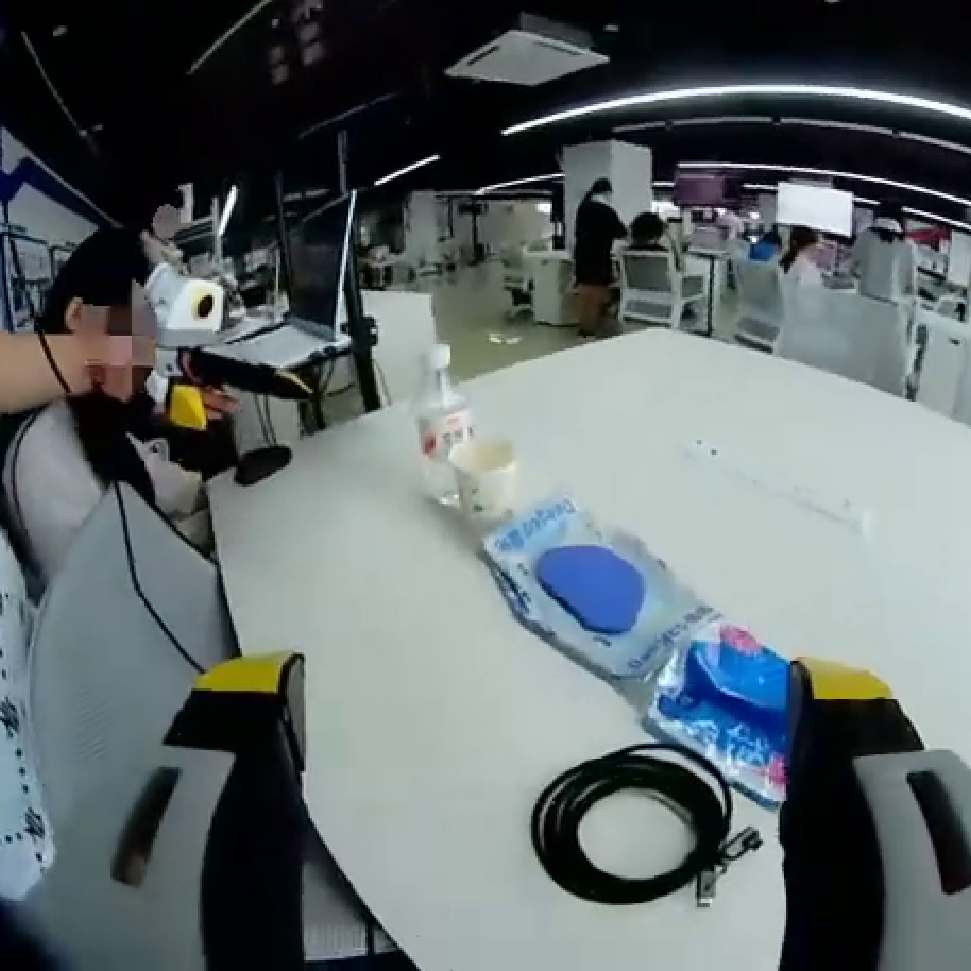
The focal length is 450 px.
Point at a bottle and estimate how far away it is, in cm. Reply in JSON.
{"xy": [440, 406], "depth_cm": 45.1}
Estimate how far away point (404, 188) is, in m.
4.76
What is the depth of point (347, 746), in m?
0.25
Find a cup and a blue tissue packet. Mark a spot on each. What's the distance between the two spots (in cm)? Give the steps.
Cup: pixel (483, 462), depth ≈ 45.6 cm
Blue tissue packet: pixel (583, 583), depth ≈ 37.9 cm
Difference across the image ≈ 14.3 cm
Depth difference = 45.6 - 37.9 = 7.7 cm
Total distance = sqrt(difference across the image^2 + depth difference^2) = sqrt(14.3^2 + 7.7^2) = 16.2 cm
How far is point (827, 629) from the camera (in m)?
0.31
